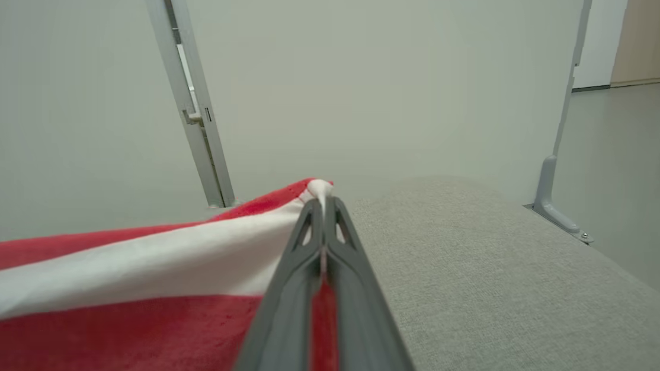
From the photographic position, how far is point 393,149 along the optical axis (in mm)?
815

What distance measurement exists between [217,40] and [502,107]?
0.75 metres

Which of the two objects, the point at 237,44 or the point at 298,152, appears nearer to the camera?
the point at 237,44

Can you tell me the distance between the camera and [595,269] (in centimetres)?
30.0

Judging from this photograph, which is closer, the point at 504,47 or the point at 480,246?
the point at 480,246

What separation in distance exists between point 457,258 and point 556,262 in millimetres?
99

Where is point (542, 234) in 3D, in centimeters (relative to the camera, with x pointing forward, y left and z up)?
(36.2, -25.7, -6.0)

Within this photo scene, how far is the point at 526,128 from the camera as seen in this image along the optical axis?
85.0cm

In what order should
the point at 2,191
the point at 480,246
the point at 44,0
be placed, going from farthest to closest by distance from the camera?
the point at 2,191 → the point at 44,0 → the point at 480,246

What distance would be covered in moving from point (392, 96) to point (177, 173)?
23.46 inches

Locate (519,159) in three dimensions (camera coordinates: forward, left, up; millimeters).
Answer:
(890, -565, 77)

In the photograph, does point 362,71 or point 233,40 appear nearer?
point 233,40

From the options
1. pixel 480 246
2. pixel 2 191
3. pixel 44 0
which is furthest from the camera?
pixel 2 191

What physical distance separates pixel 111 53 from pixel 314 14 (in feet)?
1.53

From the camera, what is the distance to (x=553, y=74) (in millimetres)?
795

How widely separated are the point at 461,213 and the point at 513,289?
14.6 cm

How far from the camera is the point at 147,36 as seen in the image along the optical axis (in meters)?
0.61

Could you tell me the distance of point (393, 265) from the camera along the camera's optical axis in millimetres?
322

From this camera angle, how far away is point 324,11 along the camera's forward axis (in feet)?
2.15

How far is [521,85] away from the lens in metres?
0.80

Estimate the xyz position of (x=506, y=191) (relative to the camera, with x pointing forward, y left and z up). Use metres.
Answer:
(0.927, -0.548, -0.019)

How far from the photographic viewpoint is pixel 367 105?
29.75 inches

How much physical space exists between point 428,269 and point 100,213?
0.85 metres
